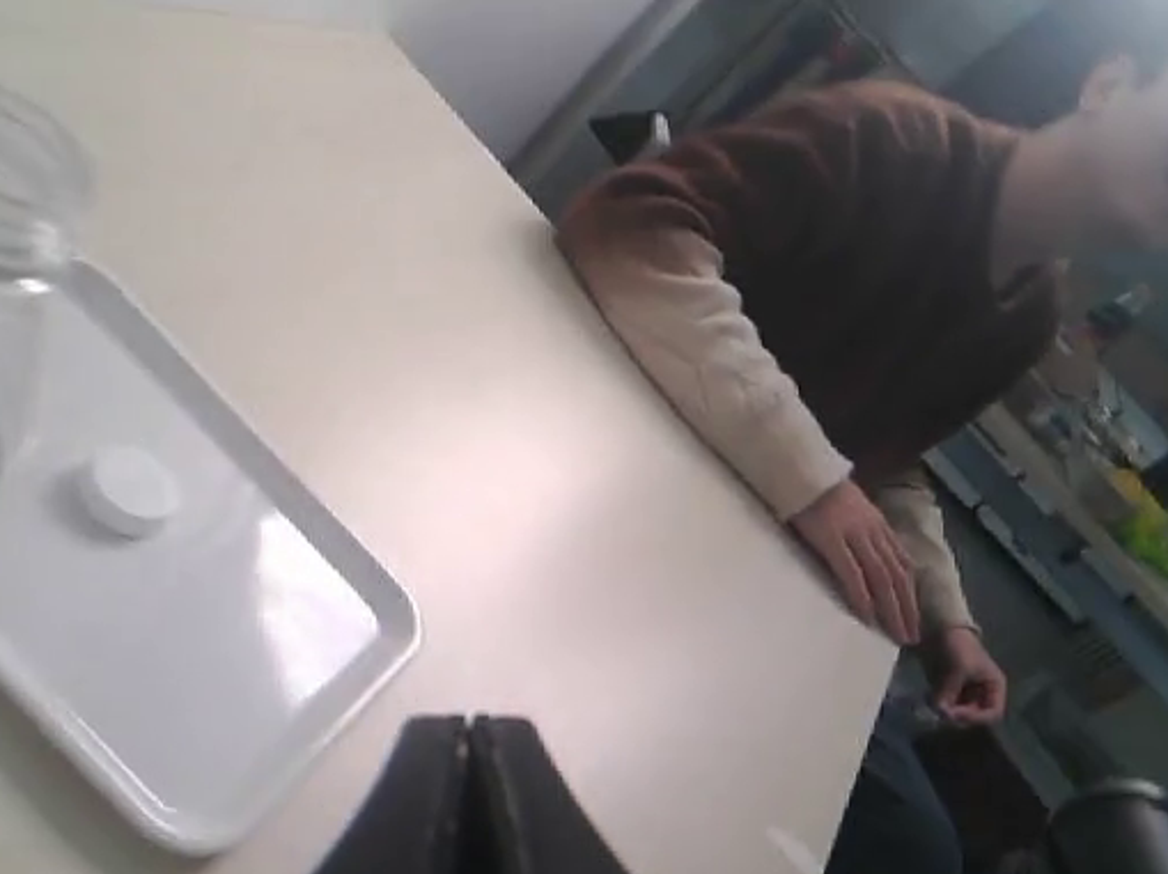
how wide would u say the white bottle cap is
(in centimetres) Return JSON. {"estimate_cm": 3.9}
